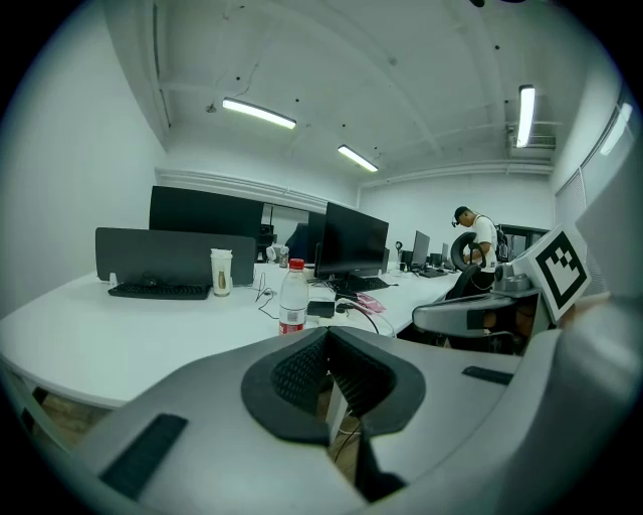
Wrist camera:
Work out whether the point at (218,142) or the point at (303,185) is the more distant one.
The point at (303,185).
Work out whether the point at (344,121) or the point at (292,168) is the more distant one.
The point at (292,168).
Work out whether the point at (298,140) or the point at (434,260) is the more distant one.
The point at (298,140).
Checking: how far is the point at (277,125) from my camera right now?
About 2.46 meters.
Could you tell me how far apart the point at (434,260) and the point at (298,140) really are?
About 3.61 meters.
